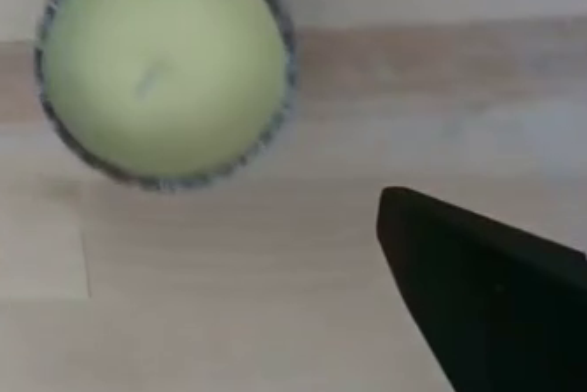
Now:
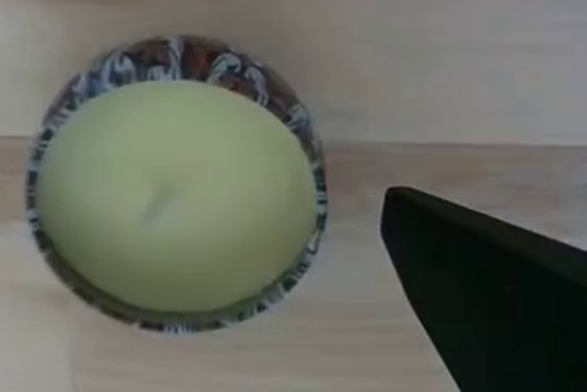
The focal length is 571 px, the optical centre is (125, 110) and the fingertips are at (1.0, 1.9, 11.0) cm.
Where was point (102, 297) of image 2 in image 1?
[104, 162]
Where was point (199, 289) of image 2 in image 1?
[187, 151]
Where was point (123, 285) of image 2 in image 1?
[122, 151]
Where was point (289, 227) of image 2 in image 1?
[259, 86]
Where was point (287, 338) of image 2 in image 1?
[265, 199]
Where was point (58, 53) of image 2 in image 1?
out of view
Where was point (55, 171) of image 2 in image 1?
[58, 50]
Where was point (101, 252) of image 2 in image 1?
[100, 122]
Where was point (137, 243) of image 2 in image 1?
[132, 113]
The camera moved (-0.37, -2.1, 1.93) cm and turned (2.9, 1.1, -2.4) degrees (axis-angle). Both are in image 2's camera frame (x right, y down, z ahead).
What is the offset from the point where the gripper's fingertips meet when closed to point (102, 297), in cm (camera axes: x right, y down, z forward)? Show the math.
In image 1: (104, 162)
Lens distortion: small
With the camera's turn undone = (104, 162) rotated by (-2.9, -1.1, 2.4) degrees = (90, 190)
Shift in y = 190 - 297 = -107 px
Pixels from centre = 190 - 110 = 80 px
Depth = (focal length × move down - pixels from centre × move ahead) / shift = (571 × (-2.1) - 80 × 1.93) / (-107) = (-1199.1 - 154.4) / (-107) = -1353.5 / (-107) = 12.6 cm
Right of the camera = (x - centre x) × depth / focal length = (102 - 125) × 12.6 / 571 = -0.5 cm
Down from the camera = (y - centre y) × depth / focal length = (297 - 110) × 12.6 / 571 = 4.1 cm
From the fingertips = (right, down, depth) - fingertips = (-0.5, 4.1, 12.6) - (1.0, 1.9, 11.0) = (-1.5, 2.2, 1.6) cm
Would closing now pinch that exact spot? no
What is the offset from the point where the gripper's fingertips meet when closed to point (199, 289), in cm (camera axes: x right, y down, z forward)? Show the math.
In image 1: (187, 151)
Lens distortion: small
With the camera's turn undone = (187, 151) rotated by (-2.9, -1.1, 2.4) degrees = (174, 182)
Shift in y = 182 - 289 = -107 px
Pixels from centre = 182 - 110 = 72 px
Depth = (focal length × move down - pixels from centre × move ahead) / shift = (571 × (-2.1) - 72 × 1.93) / (-107) = (-1199.1 - 138.96) / (-107) = -1338.06 / (-107) = 12.5 cm
Right of the camera = (x - centre x) × depth / focal length = (199 - 125) × 12.5 / 571 = 1.6 cm
Down from the camera = (y - centre y) × depth / focal length = (289 - 110) × 12.5 / 571 = 3.9 cm
From the fingertips = (right, down, depth) - fingertips = (1.6, 3.9, 12.5) - (1.0, 1.9, 11.0) = (0.6, 2.0, 1.5) cm
Would closing now pinch that exact spot? no
